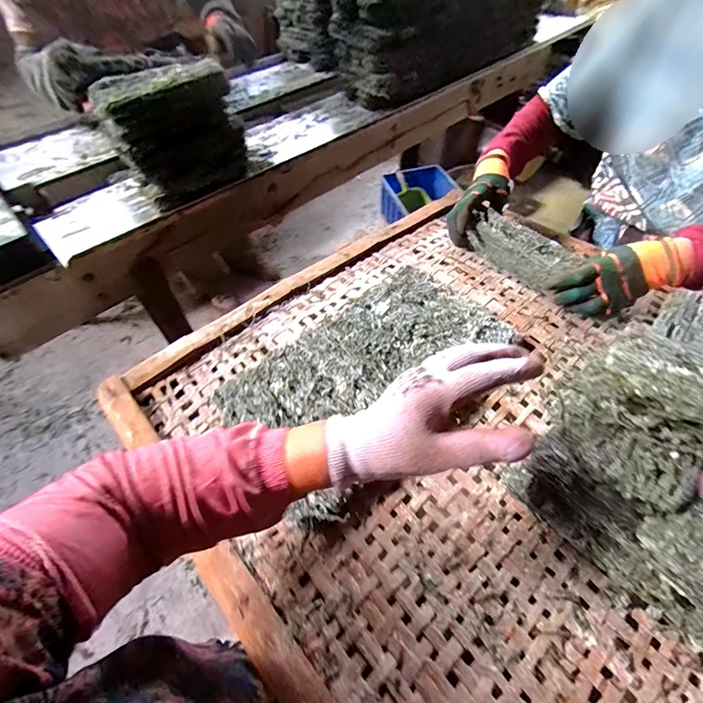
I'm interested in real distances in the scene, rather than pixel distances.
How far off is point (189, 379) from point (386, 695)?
41.8 cm

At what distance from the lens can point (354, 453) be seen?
266 mm

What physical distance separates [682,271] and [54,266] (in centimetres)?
113.8

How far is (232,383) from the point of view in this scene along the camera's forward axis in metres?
0.489

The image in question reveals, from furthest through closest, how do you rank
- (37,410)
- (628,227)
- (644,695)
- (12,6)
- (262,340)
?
(37,410) → (12,6) → (628,227) → (262,340) → (644,695)

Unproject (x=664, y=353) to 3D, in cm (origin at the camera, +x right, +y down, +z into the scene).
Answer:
(22.3, 0.2, 26.6)

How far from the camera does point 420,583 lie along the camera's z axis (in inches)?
14.56

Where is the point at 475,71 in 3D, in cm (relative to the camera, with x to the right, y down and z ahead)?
(40.8, -91.6, 122.6)

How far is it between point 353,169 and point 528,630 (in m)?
1.290

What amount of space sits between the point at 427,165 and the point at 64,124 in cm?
180.9

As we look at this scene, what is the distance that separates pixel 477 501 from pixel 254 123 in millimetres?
1085

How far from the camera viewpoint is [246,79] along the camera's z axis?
1196mm

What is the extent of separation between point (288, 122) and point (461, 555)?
1.133 metres

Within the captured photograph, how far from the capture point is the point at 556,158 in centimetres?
232.5

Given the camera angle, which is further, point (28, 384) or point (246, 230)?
point (28, 384)

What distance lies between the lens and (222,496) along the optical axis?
27.0 centimetres

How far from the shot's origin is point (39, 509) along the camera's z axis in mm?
234

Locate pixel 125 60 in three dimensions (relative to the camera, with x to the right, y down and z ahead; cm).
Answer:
(-41.8, -53.9, 69.2)

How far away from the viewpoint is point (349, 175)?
128.7 centimetres

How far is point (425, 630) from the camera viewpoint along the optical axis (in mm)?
349

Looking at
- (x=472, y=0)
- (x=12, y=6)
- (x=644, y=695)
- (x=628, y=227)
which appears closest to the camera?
(x=644, y=695)

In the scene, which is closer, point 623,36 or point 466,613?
point 466,613

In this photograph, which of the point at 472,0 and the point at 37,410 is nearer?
the point at 472,0
